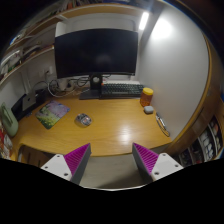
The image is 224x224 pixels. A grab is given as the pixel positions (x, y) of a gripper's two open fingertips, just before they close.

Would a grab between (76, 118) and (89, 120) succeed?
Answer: No

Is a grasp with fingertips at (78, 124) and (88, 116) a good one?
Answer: Yes

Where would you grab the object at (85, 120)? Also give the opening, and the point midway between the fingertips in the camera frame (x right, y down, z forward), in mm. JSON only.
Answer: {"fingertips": [[81, 127], [93, 119]], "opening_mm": 80, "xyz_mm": [-133, 62, 459]}

